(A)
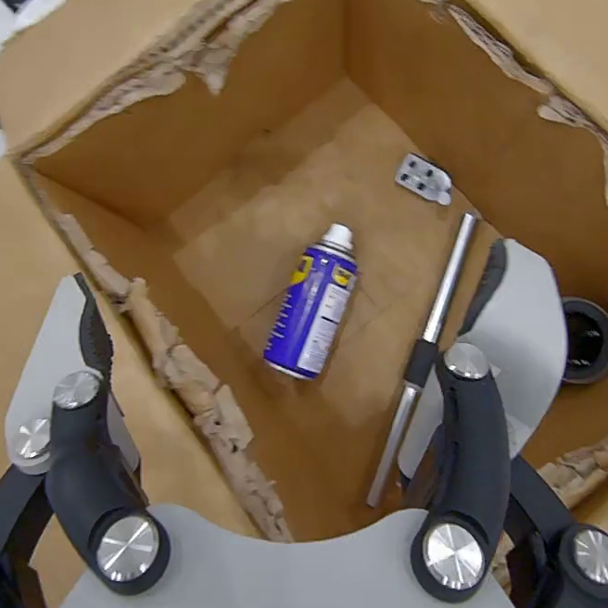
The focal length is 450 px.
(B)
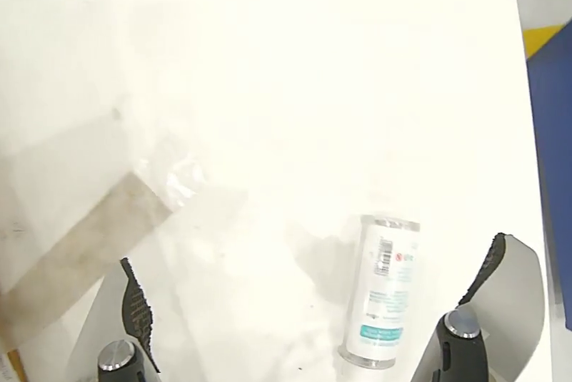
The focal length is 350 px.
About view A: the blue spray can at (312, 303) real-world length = 11.5 centimeters.
